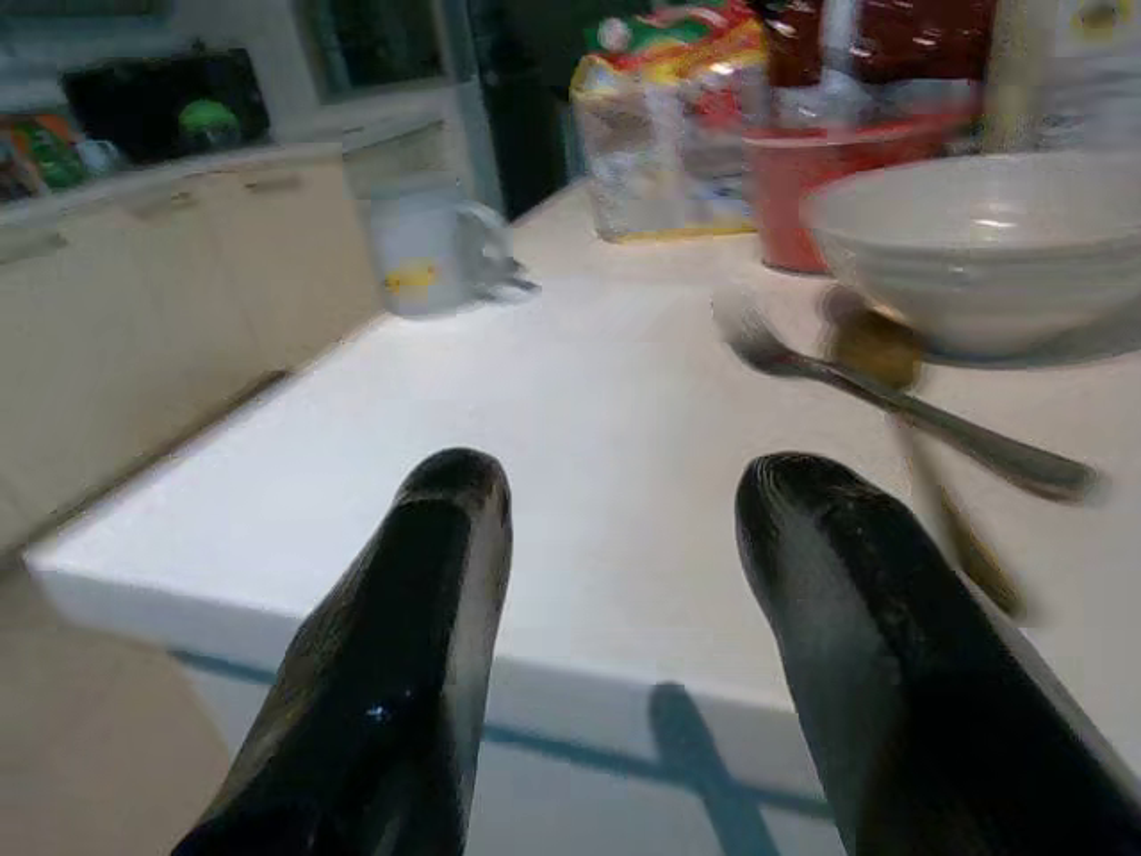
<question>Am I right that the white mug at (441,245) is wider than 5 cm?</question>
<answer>yes</answer>
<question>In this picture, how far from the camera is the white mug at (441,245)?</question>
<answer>about 46.5 cm</answer>
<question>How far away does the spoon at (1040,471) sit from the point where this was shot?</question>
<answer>about 23.8 cm</answer>
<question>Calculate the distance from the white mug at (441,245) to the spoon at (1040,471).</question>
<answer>about 35.3 cm</answer>
